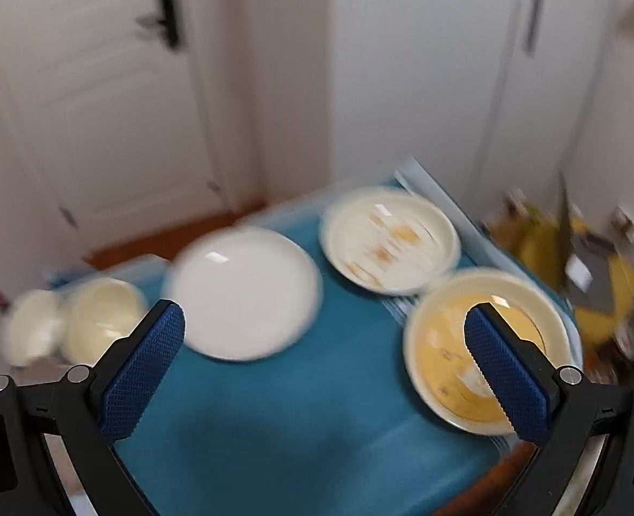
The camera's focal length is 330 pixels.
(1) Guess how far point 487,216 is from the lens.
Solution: about 97.9 centimeters
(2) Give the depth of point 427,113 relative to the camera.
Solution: about 53.9 centimeters
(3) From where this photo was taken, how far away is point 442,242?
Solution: about 37.8 centimeters
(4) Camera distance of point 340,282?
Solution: about 35.8 centimeters
